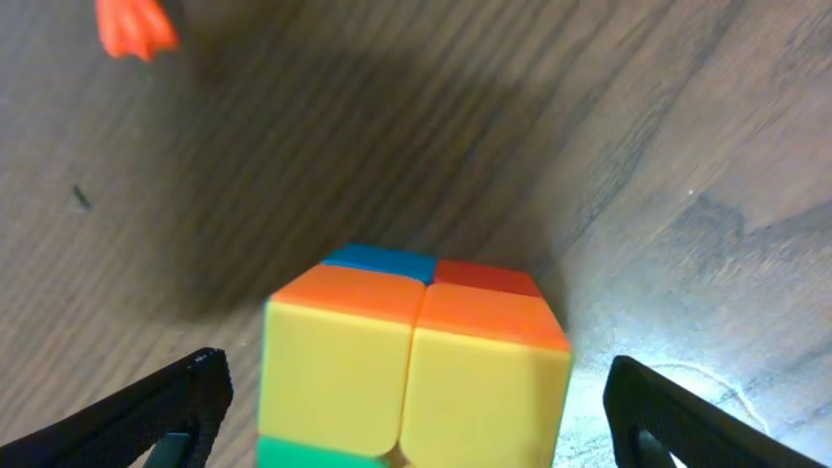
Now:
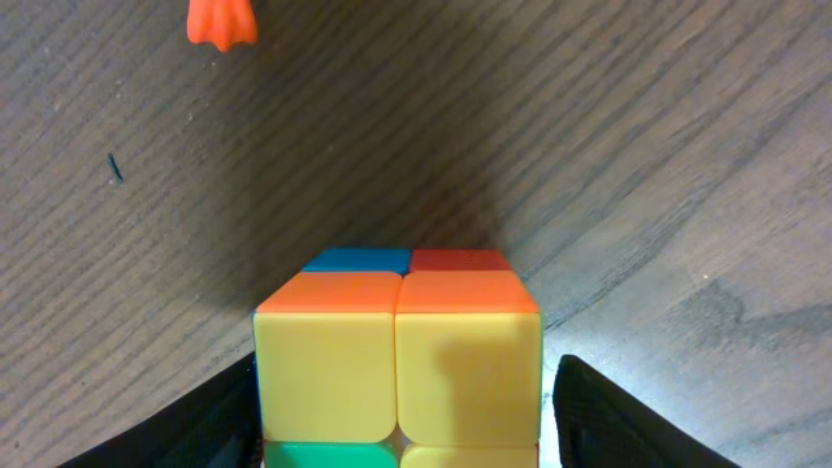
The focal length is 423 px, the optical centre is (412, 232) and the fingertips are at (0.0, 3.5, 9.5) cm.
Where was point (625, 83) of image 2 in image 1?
[550, 5]
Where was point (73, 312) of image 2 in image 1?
[68, 341]
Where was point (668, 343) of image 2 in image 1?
[665, 273]
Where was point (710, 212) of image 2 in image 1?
[679, 120]
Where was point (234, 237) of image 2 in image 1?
[198, 241]
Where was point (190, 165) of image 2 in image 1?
[146, 179]
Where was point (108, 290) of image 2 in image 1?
[96, 316]
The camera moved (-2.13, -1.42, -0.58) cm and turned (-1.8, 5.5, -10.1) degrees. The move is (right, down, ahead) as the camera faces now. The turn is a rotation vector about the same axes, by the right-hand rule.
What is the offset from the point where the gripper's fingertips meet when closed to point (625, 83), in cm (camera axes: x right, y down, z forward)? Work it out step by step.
Same point in image 1: (550, 5)
Lens distortion: small
Without the rotation = (550, 5) rotated by (1.8, -5.5, 10.1) degrees = (546, 19)
Shift in x = 546 − 625 = -79 px
Pixels from centre = 546 − 412 = 134 px
Depth = (focal length × move right − pixels from centre × move ahead) / shift = (423 × (-2.13) − 134 × (-0.58)) / (-79) = (-900.99 − (-77.72)) / (-79) = -823.27 / (-79) = 10.4 cm
Right of the camera = (x − centre x) × depth / focal length = (625 − 412) × 10.4 / 423 = 5.2 cm
Down from the camera = (y − centre y) × depth / focal length = (83 − 232) × 10.4 / 423 = -3.7 cm
Offset = (right, down, depth) − fingertips = (5.2, -3.7, 10.4) − (0.0, 3.5, 9.5) = (5.2, -7.2, 0.9) cm
Would the fingertips close on that exact spot? no
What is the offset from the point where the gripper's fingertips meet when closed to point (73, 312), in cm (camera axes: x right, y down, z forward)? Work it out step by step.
Same point in image 1: (68, 341)
Lens distortion: small
Without the rotation = (68, 341) rotated by (1.8, -5.5, 10.1) degrees = (-17, 265)
Shift in x = -17 − 73 = -90 px
Pixels from centre = -17 − 412 = -429 px
Depth = (focal length × move right − pixels from centre × move ahead) / shift = (423 × (-2.13) − (-429) × (-0.58)) / (-90) = (-900.99 − 248.82) / (-90) = -1149.81 / (-90) = 12.8 cm
Right of the camera ≈ -10.4 cm
Down from the camera ≈ 2.5 cm
Offset = (right, down, depth) − fingertips = (-10.4, 2.5, 12.8) − (0.0, 3.5, 9.5) = (-10.4, -1.0, 3.3) cm
Would the fingertips close on that exact spot? no
